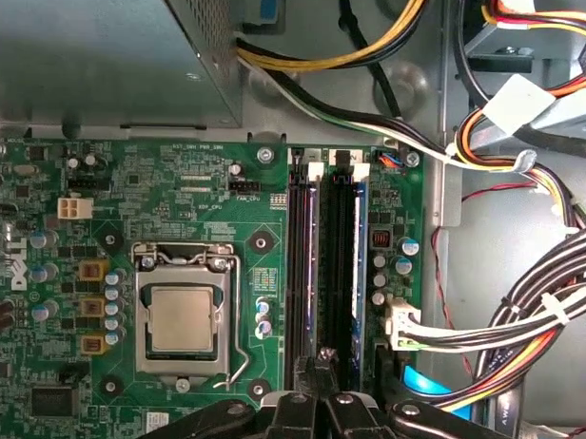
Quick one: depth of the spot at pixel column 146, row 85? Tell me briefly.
Around 13.0 cm.

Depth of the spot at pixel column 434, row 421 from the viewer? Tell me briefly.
Depth: 9.3 cm.

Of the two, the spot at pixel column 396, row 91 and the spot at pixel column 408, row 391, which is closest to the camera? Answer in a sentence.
That's the spot at pixel column 408, row 391.

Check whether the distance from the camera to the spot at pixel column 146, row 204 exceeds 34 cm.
no

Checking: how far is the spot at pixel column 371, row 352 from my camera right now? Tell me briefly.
Approximately 18.4 cm.

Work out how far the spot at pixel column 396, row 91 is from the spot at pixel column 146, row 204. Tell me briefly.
About 14.1 cm, straight-line.

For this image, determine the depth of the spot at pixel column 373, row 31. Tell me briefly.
About 19.7 cm.

